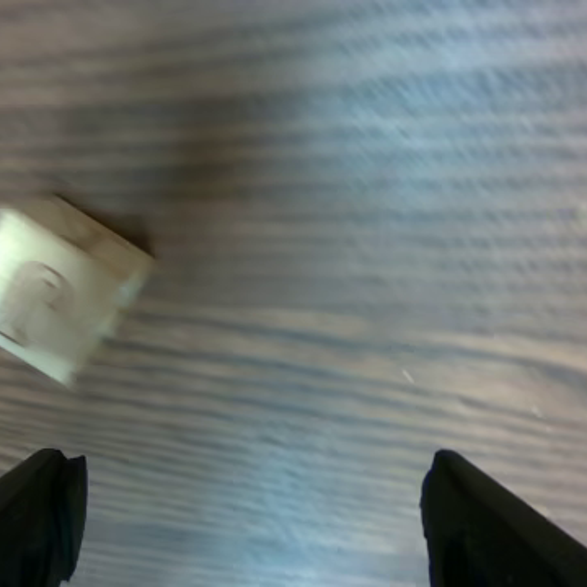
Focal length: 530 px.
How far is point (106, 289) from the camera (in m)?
0.120
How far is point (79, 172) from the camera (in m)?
0.138
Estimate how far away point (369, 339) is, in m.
0.145
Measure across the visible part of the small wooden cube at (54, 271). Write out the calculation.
Physical size ≈ 3.8 cm
Opposite edges: (8, 349), (87, 218)
Size in pixels = √((87 − 8)² + (349 − 218)²) = 153 px
